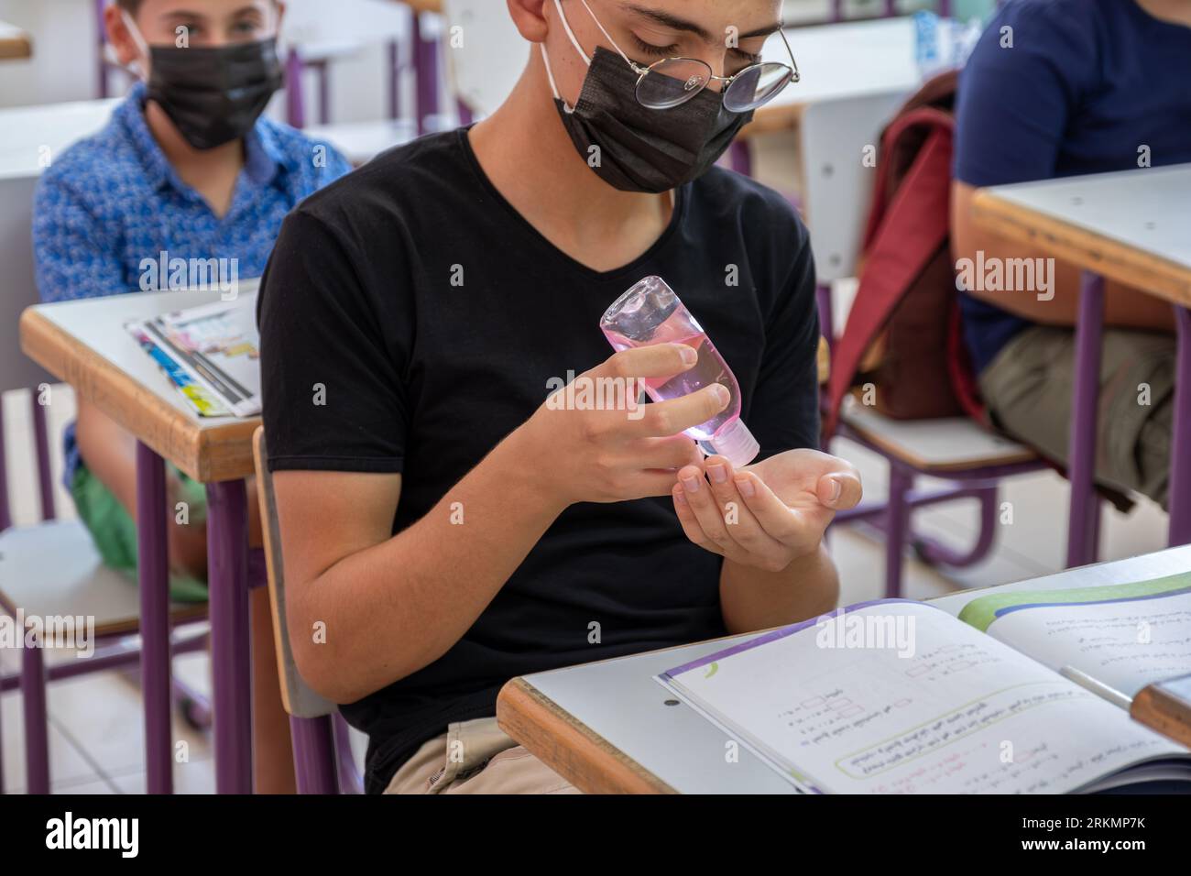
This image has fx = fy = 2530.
Which is farther out, the red backpack or the colorful booklet at (209, 355)?

the red backpack

check: width of the hand sanitizer bottle < 0.072 ft?

no

Tell me which of the black mask on background student at (213, 86) and the black t-shirt is more distant from the lens.

the black mask on background student

please estimate depth for the black face mask at (644, 129)
Roughly is fine.

6 ft

